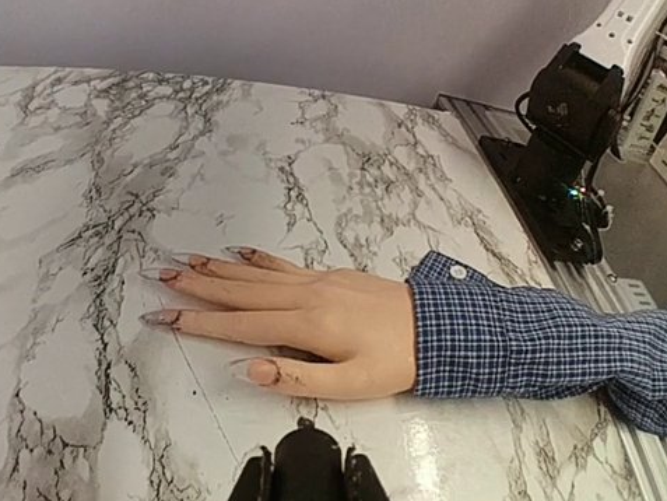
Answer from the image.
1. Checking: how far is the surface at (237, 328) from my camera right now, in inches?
9.7 in
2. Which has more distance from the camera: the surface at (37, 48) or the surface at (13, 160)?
the surface at (37, 48)
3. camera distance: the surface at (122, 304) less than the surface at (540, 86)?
yes
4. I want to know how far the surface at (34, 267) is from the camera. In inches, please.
10.2 in
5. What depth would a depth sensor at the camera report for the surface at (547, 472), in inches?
9.2 in
